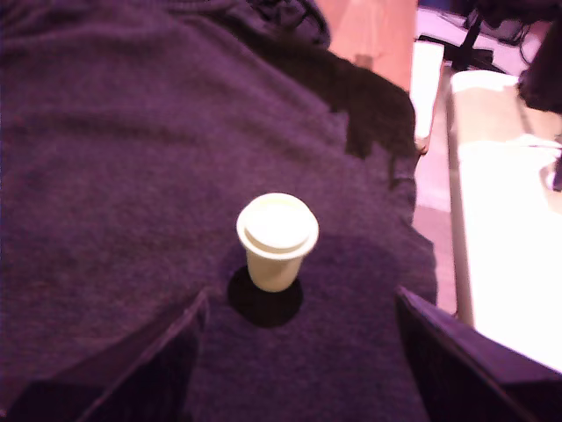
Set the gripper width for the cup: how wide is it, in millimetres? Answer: 34 millimetres
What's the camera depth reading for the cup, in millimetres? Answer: 175 millimetres
